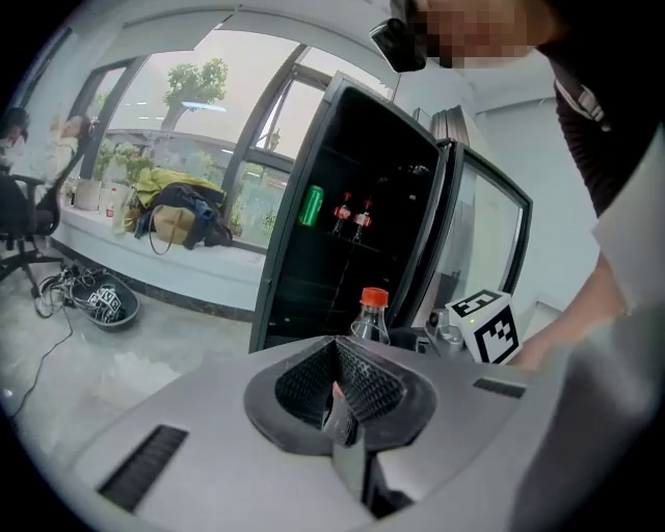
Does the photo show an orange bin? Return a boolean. False
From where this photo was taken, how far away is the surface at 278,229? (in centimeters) Depth: 28.6 cm.
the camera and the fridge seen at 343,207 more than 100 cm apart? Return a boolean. False
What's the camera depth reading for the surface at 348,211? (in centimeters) The camera is 51.6 cm from the surface at 348,211.
